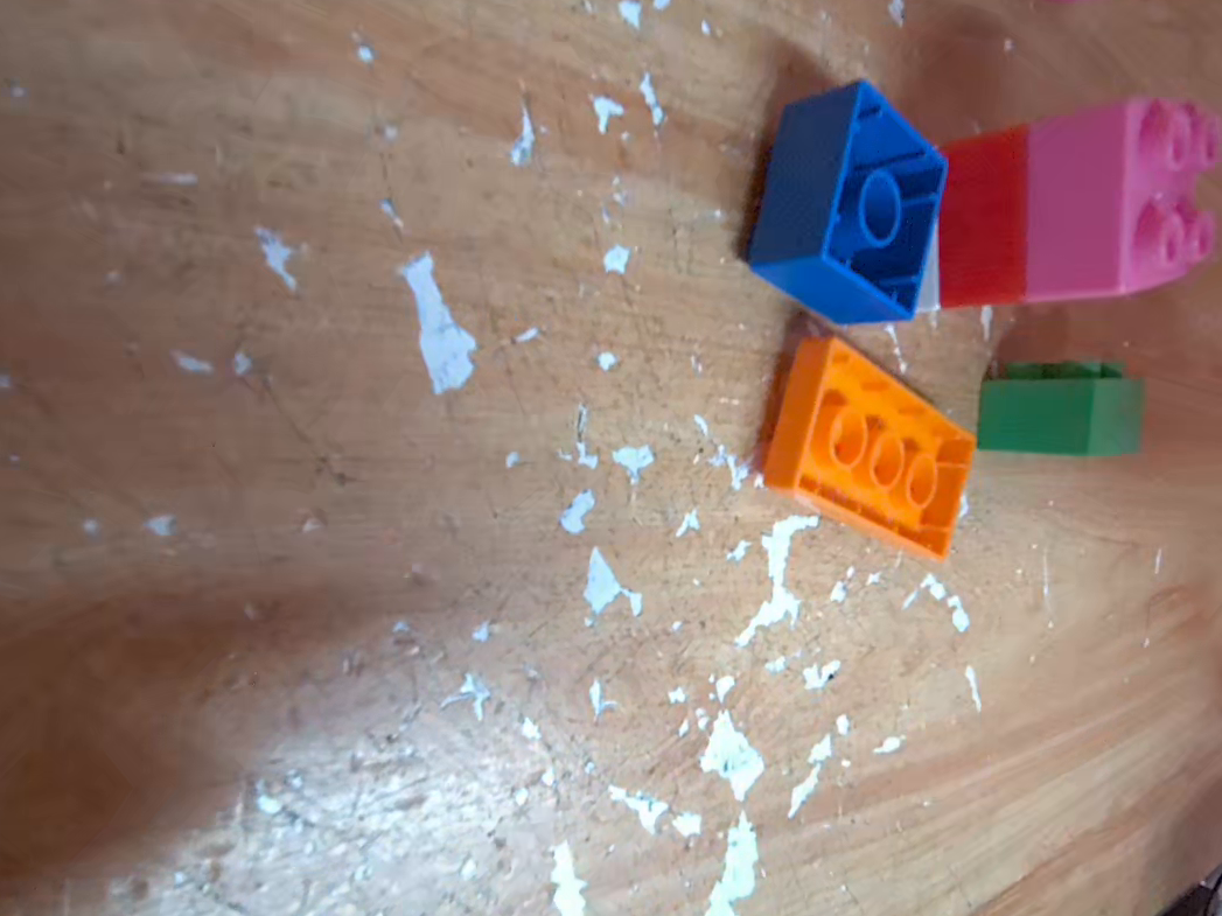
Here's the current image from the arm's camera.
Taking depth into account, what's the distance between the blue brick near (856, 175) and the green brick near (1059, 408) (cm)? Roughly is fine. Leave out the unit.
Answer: 10
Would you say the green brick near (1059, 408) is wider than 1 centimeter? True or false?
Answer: true
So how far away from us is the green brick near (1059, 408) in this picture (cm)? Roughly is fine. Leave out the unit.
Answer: 21
